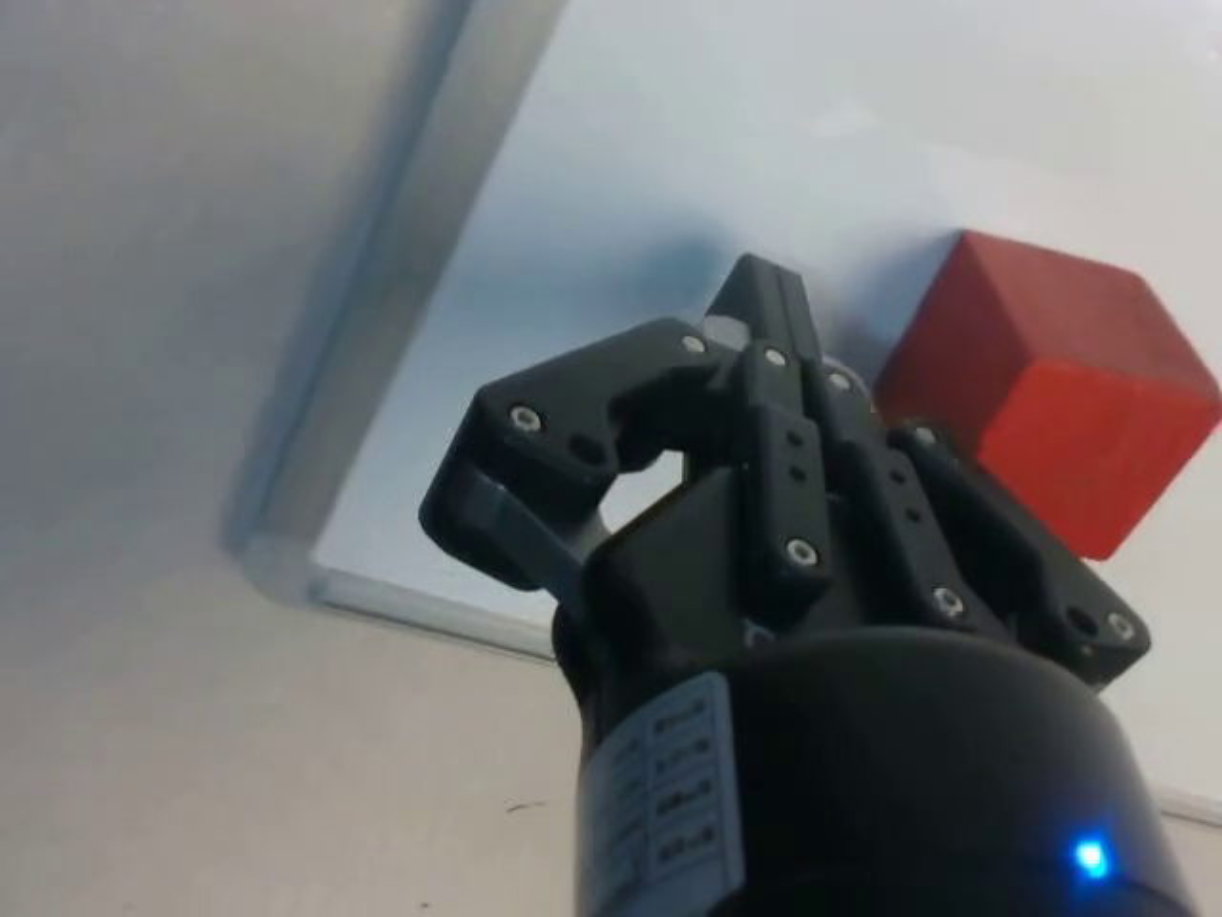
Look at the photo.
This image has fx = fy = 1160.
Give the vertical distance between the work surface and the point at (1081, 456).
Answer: 57 mm.
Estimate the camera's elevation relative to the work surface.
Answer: 234 mm.
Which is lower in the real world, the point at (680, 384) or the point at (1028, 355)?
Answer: The point at (1028, 355).
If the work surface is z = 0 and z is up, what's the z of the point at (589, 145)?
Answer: 0 mm.
